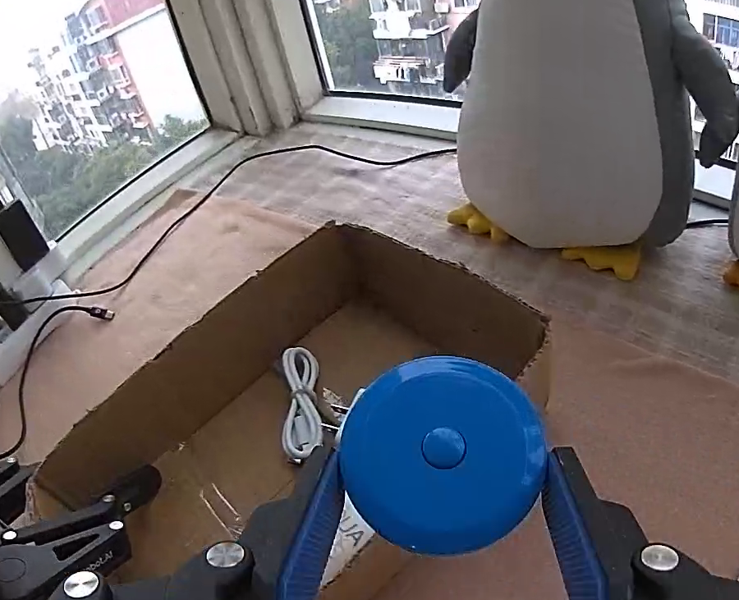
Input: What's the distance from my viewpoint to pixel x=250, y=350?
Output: 315mm
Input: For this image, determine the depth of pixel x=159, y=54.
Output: 548mm
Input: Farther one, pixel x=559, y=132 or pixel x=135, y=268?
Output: pixel x=135, y=268
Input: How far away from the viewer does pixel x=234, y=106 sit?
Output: 613mm
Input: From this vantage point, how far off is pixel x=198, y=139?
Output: 628mm
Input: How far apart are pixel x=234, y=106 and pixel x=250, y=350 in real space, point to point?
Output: 425mm
